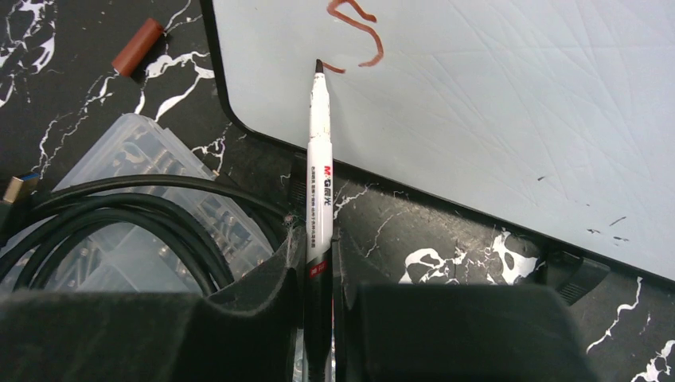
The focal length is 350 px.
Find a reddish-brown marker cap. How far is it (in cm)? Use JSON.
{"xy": [125, 63], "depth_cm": 22.6}
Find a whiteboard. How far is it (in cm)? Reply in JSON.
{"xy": [507, 113], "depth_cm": 13.2}
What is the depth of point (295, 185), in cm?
18.7
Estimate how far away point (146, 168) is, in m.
0.180
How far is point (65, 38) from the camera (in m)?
0.244
